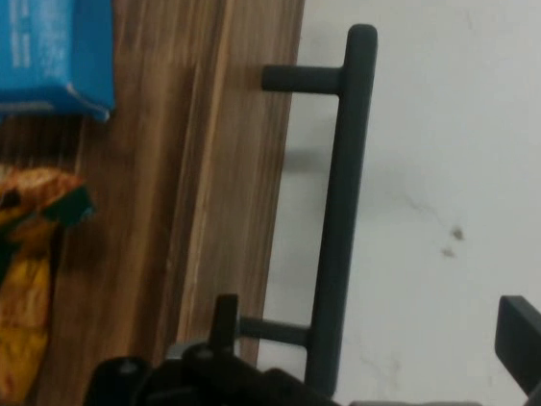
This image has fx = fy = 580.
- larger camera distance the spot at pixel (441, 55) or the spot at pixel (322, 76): the spot at pixel (441, 55)
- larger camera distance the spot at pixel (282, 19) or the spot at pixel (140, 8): the spot at pixel (282, 19)
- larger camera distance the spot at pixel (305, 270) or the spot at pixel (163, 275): the spot at pixel (305, 270)
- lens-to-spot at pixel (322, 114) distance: 36.2 centimetres
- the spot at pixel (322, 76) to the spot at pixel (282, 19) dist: 5.4 centimetres
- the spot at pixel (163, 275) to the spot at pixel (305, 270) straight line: 14.0 centimetres
